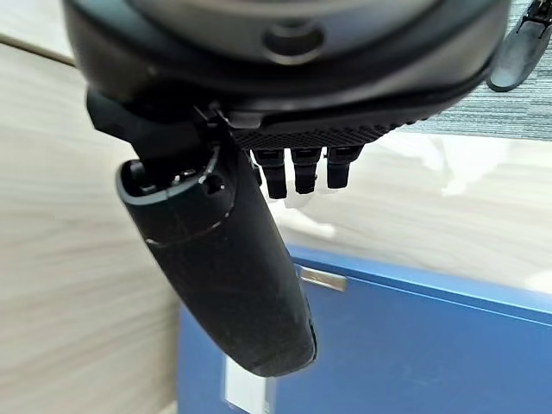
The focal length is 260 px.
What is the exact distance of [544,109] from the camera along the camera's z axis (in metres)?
0.146

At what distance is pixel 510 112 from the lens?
0.506ft

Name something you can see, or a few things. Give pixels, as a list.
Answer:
- blue folder [414, 346]

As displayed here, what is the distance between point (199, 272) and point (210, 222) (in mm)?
16

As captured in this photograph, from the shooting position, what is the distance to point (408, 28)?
0.041m

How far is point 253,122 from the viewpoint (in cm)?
5.9

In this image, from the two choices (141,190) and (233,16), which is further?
(141,190)

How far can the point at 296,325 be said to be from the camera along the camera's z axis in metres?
0.092

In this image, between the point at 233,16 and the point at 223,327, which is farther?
the point at 223,327

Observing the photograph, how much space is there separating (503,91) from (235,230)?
0.192 metres

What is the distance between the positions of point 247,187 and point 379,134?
38mm

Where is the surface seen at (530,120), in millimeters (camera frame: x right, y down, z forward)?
(149, -56, 150)

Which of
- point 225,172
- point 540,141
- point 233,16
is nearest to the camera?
point 233,16

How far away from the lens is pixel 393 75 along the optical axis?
0.047 meters

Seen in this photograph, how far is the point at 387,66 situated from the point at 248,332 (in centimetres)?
7.9

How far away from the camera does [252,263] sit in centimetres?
7.1

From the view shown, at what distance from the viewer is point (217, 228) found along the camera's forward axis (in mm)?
62

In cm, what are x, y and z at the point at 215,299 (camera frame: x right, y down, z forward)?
(-1.7, 2.4, 7.4)
